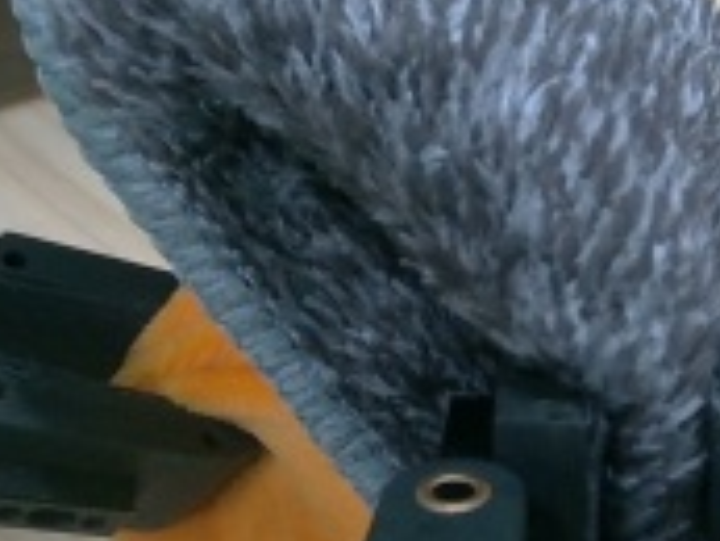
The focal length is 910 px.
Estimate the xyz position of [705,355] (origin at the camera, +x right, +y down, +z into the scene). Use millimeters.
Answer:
(31, 8, 78)

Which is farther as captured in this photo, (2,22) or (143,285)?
(2,22)

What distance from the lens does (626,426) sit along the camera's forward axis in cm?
7.7

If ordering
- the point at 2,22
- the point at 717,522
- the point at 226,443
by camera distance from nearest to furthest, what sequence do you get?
the point at 717,522 < the point at 226,443 < the point at 2,22

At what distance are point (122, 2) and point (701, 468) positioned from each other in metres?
0.067

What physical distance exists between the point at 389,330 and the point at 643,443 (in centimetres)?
2.7

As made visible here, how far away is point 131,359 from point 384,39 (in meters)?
0.072

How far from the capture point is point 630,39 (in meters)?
0.080

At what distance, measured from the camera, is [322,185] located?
90 mm

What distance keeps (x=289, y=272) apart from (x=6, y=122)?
0.203m

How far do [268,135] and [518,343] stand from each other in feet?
0.102

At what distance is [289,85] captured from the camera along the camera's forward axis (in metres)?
0.082

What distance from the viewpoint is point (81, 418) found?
12.3cm

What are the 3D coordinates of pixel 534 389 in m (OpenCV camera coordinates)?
(0.016, 0.011, 0.079)

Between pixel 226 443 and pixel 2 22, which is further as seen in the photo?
pixel 2 22

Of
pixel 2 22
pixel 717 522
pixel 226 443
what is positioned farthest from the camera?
pixel 2 22

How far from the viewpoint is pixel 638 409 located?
77 millimetres

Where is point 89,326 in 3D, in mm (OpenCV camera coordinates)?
(-35, 8, 132)

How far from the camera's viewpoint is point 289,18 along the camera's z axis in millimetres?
81

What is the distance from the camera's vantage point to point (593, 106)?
0.078 m

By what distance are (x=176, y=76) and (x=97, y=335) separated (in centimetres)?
5.4

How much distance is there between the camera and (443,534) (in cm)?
6.5

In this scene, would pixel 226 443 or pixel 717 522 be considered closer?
pixel 717 522
